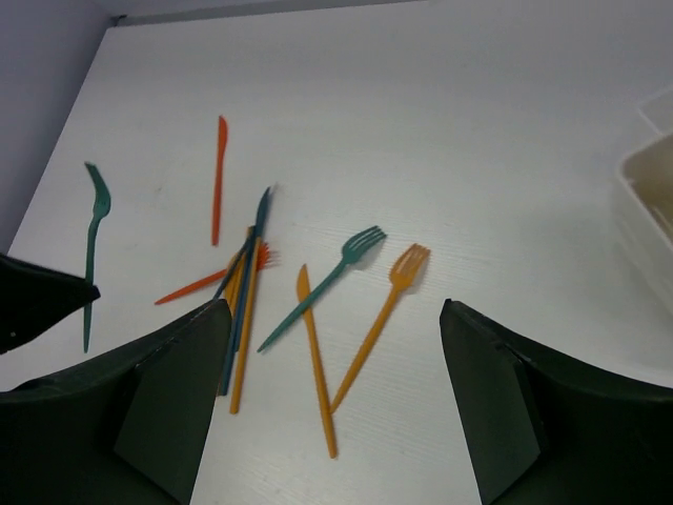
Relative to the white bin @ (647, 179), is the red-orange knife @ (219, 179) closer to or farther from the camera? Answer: Farther
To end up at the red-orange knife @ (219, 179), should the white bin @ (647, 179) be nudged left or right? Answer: Left
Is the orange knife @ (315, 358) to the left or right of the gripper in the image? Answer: Left
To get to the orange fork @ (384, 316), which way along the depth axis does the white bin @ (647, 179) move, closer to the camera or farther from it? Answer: Farther
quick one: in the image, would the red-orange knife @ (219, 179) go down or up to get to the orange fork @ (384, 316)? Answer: Down
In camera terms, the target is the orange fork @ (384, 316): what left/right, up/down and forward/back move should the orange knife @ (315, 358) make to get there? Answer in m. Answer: 0.06 m to the right / 0.04 m up / 0.02 m back
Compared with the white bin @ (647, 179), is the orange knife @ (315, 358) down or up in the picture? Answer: Down
